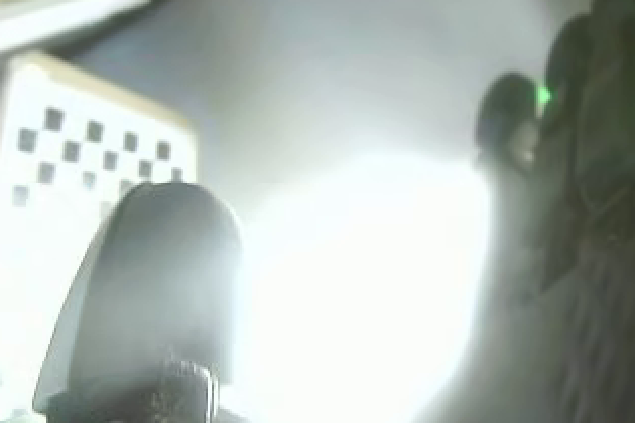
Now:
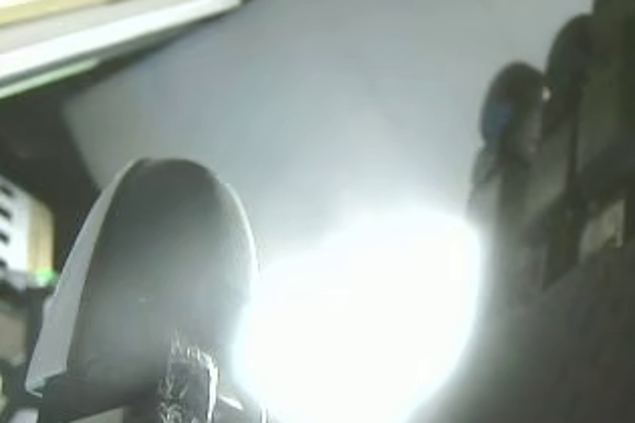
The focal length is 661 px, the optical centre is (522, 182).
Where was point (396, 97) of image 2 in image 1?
[324, 85]
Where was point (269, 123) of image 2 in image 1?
[201, 121]
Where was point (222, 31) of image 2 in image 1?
[146, 31]
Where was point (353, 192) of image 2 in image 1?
[291, 183]
